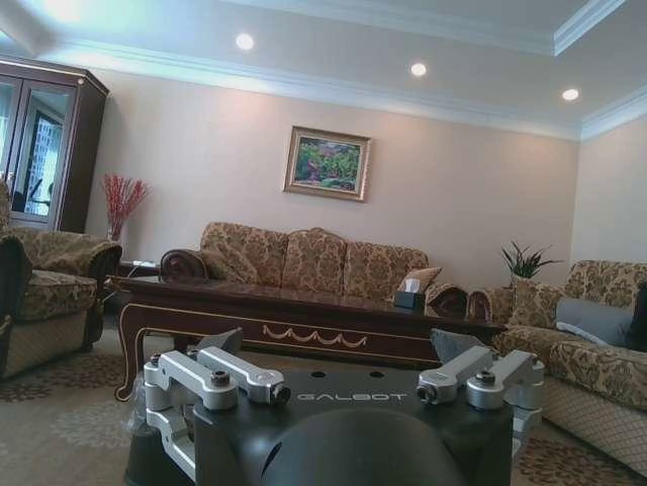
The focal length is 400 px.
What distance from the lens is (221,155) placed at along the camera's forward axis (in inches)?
151.49

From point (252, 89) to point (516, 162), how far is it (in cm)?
277.9

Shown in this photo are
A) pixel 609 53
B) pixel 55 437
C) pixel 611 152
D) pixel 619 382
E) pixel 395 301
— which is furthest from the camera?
pixel 611 152

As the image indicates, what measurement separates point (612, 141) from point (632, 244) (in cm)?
106.1

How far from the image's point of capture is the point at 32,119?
3374mm

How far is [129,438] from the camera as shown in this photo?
1.338 m

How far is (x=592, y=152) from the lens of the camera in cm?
394.0

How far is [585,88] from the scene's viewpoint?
3.515 m

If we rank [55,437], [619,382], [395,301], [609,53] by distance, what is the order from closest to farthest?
1. [55,437]
2. [619,382]
3. [395,301]
4. [609,53]

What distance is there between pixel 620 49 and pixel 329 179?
97.95 inches

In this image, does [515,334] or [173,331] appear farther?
[515,334]

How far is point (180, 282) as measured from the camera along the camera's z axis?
184.3 centimetres

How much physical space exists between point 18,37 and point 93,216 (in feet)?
5.516

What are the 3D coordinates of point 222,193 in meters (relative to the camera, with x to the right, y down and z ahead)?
(-0.920, -0.499, 3.830)

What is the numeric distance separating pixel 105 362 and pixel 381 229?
8.654 ft

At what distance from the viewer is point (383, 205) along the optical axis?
393.4cm

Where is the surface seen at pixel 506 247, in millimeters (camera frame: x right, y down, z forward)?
(1906, 20, 3989)

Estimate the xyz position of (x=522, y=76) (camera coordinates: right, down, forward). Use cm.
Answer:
(178.9, -148.4, 344.8)

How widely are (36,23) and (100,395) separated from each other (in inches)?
143.96

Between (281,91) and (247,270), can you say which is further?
(281,91)

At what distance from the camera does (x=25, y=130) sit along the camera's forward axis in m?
3.346

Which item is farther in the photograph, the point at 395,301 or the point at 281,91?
the point at 281,91

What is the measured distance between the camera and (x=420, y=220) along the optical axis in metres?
3.948
